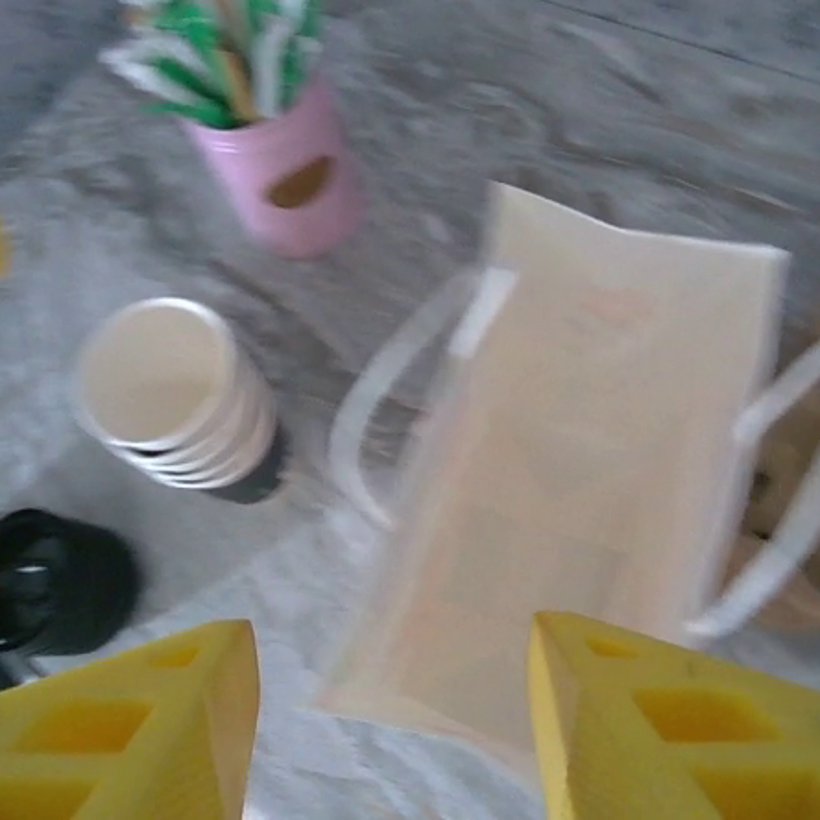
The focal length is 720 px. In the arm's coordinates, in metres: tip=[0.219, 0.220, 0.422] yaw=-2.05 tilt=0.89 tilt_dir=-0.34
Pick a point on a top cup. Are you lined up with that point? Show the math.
Top cup: pixel (157, 375)
Going straight down, the gripper lands at: (497, 703)
Error right in the picture ≈ -0.175 m
Error up in the picture ≈ 0.173 m
Picture right, in the arm's axes = (cos(yaw), sin(yaw)) = (cos(-2.05), sin(-2.05)) = (-0.461, -0.887)
Picture up, in the arm's axes = (-sin(yaw), cos(yaw)) = (0.887, -0.461)
Move = error right × picture right + error up × picture up = -0.175 × (-0.461, -0.887) + 0.173 × (0.887, -0.461) = (0.234, 0.075) m
Goal = tip + move = (0.219, 0.220) + (0.234, 0.075) = (0.453, 0.295) m
Distance to move = √(0.234² + 0.075²) = 0.246 m
Lined up (within 0.02 m)? 0.246 ≥ 0.02, so no
